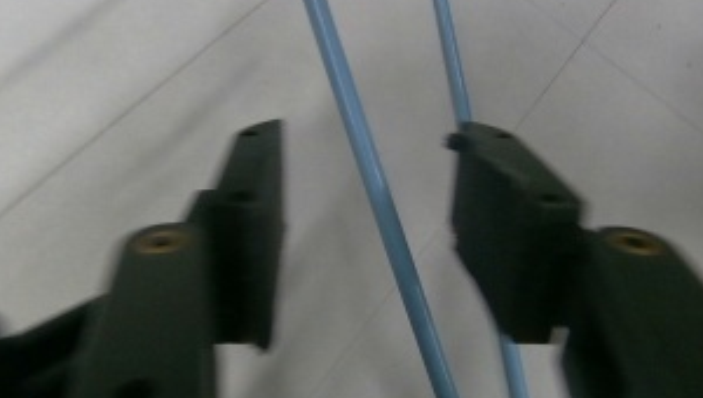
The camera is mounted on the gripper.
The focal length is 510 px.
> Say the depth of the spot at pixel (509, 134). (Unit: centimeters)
It's roughly 10.7 cm from the lens.
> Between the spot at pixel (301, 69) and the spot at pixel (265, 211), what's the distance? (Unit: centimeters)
The distance is about 9.3 cm.
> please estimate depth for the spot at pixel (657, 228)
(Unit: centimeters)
17.2 cm, roughly.
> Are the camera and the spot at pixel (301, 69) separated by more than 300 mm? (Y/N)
N
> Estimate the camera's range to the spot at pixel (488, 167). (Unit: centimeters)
Estimated at 9.5 cm.
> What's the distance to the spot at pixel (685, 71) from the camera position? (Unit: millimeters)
Maybe 200 mm.
